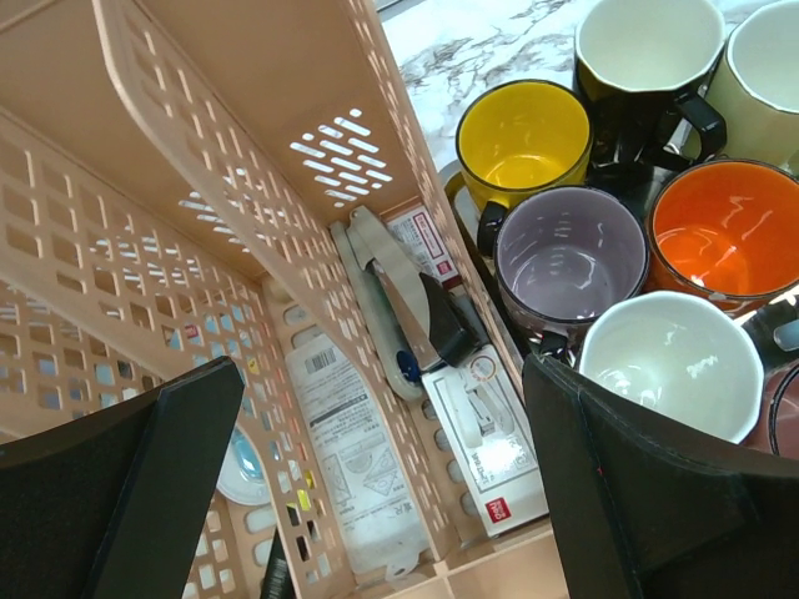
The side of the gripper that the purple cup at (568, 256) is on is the right.
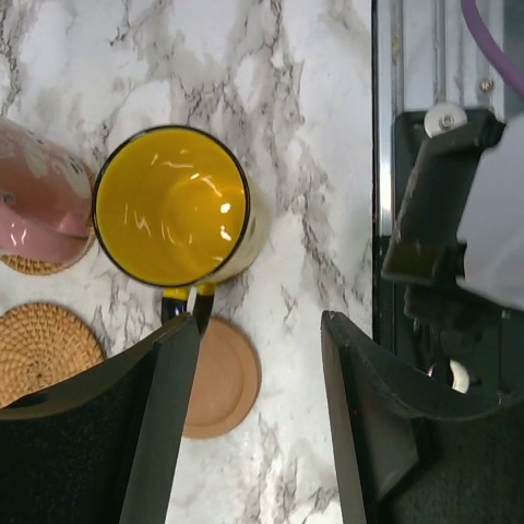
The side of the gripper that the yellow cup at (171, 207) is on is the left.
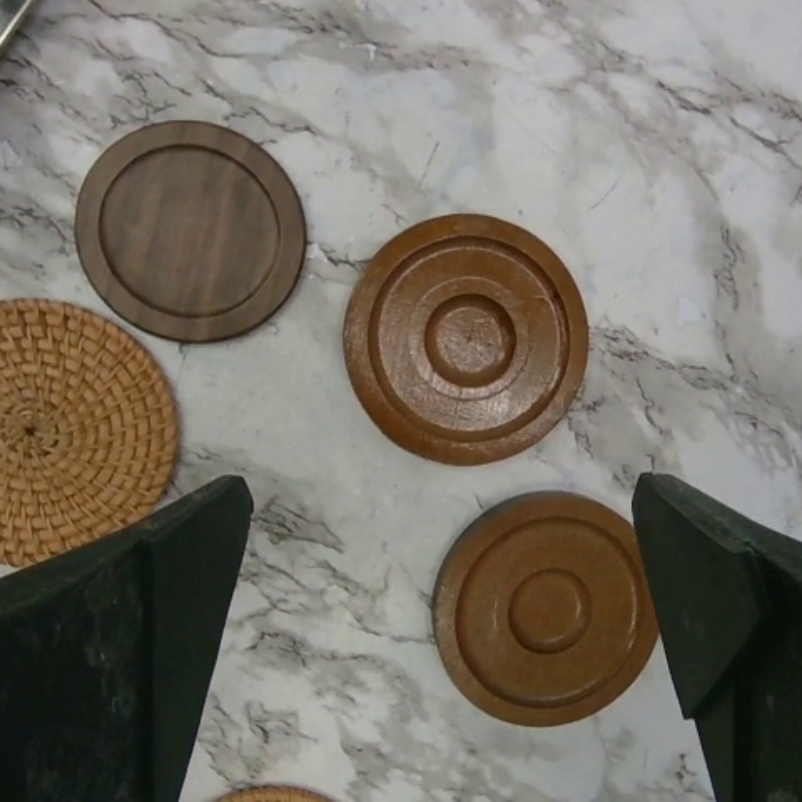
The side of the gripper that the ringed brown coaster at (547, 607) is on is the right.
